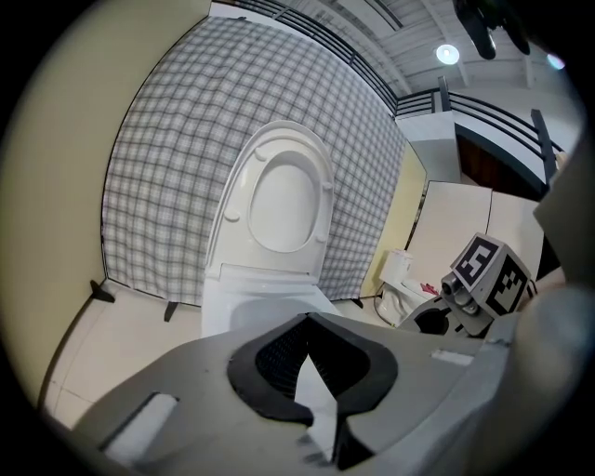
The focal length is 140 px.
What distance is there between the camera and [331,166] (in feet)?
1.683

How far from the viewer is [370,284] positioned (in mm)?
1336

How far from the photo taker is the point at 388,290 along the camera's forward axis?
121.1 cm

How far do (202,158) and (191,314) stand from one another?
778 millimetres

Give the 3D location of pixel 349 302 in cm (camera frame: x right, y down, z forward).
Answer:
(48.9, 63.8, 128.0)

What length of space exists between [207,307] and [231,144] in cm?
62.0

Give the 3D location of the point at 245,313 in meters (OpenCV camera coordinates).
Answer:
(-0.136, 0.190, 0.317)

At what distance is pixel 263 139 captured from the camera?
0.351 meters

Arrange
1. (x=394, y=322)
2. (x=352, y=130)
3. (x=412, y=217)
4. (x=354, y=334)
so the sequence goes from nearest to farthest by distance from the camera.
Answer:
1. (x=354, y=334)
2. (x=352, y=130)
3. (x=394, y=322)
4. (x=412, y=217)

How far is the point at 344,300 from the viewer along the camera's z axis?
1297mm

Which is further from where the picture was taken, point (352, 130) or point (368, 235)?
point (368, 235)

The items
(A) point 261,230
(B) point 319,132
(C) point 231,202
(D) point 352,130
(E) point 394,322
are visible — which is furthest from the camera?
(E) point 394,322

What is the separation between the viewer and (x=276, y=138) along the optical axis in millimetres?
370

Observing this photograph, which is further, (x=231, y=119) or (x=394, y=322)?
(x=394, y=322)

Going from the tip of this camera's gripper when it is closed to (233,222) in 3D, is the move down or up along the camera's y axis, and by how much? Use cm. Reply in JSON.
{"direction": "up", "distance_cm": 9.5}

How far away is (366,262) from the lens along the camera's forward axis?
121.1 cm

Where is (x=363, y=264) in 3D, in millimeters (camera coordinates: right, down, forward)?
(584, 238, 1201)

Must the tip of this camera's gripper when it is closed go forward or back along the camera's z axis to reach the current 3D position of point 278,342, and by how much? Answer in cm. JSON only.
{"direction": "back", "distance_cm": 4.5}

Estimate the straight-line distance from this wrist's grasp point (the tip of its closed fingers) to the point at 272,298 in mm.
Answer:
302

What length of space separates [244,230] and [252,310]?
0.217 meters

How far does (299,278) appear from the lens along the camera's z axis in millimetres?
472

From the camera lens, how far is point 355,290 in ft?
4.096

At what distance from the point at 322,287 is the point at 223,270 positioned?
2.668 ft

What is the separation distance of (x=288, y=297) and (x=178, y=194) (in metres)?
0.627

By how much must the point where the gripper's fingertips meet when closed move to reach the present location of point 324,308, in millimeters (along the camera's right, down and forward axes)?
(68, 157, 284)

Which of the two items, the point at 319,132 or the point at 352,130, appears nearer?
the point at 319,132

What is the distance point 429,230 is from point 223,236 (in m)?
2.057
